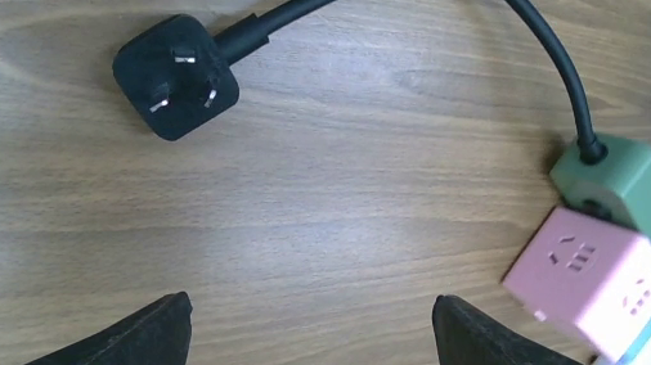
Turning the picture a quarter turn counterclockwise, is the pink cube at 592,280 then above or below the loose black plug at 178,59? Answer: Above.
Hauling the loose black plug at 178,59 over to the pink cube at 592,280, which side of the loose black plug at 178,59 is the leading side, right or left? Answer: Right.
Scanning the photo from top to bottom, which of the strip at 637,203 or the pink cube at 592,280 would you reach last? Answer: The pink cube.
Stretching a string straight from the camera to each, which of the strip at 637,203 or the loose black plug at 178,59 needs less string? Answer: The loose black plug.
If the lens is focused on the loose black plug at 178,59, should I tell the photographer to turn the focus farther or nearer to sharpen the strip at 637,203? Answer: Farther.
